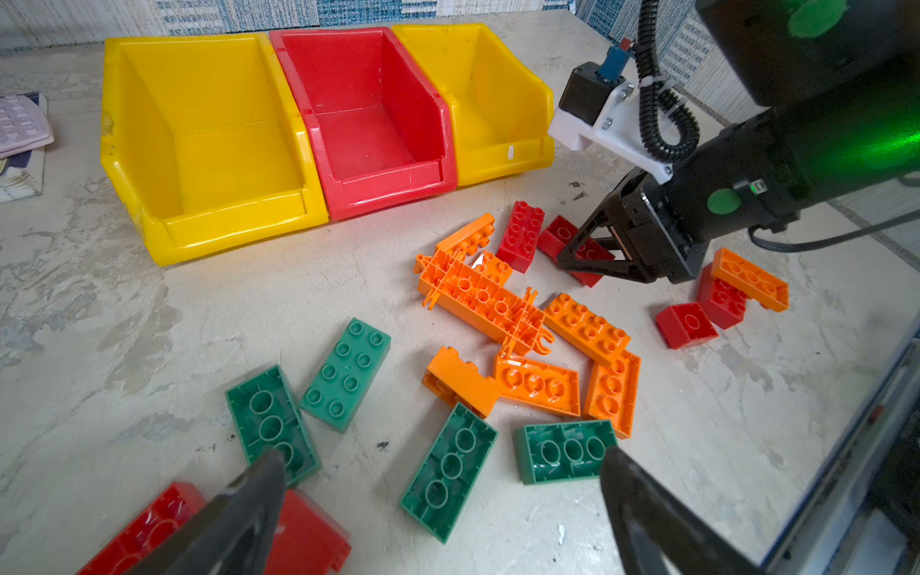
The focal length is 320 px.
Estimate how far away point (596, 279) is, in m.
0.288
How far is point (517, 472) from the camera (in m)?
0.216
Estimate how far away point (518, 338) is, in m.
0.241
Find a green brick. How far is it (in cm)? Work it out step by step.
Location: (263, 408)
Opposite edges: (248, 380), (295, 485)
Size in pixels = sqrt((295 - 248)^2 + (485 - 380)^2) = 115 px
Physical size: about 6.6 cm
Distance from the camera = focal length * physical size / size in pixels = 320 * 6.6 / 115 = 18.4 cm
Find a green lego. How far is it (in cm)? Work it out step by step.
Location: (439, 489)
Opposite edges: (425, 459), (474, 484)
Size in pixels = sqrt((474 - 425)^2 + (484 - 459)^2) = 55 px
Physical size: about 3.3 cm
Distance from the camera = focal length * physical size / size in pixels = 320 * 3.3 / 55 = 19.2 cm
